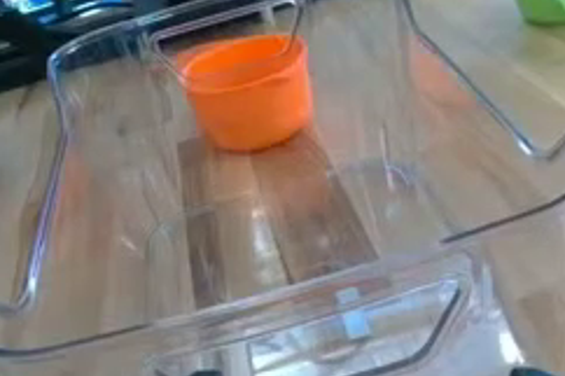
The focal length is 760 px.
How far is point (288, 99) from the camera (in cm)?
46.4
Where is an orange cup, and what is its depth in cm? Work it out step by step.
Pixel: (246, 73)
Edge pixels: (187, 99), (308, 88)
Apparent span = √((308 − 187)² + (99 − 88)²) = 121 px
True span ≈ 7.5 cm
Distance = focal length × true span ÷ apparent span = 760 × 7.5 ÷ 121 = 47.1 cm
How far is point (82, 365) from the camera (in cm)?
18.8
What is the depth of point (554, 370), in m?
0.28
